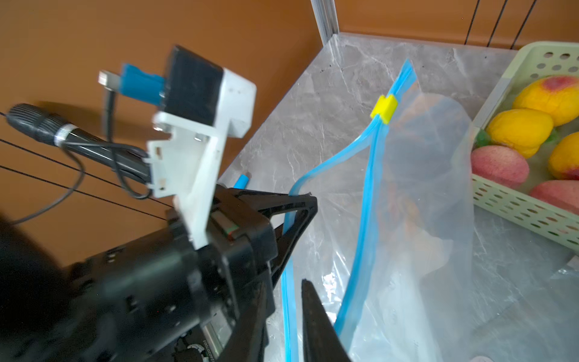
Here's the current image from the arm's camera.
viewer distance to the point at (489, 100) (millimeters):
264
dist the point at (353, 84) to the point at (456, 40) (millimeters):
219
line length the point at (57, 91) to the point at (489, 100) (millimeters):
629
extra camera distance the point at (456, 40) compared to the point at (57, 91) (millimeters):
110
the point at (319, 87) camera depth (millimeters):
523
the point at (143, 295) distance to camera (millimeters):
93
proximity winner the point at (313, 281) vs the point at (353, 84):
point at (313, 281)
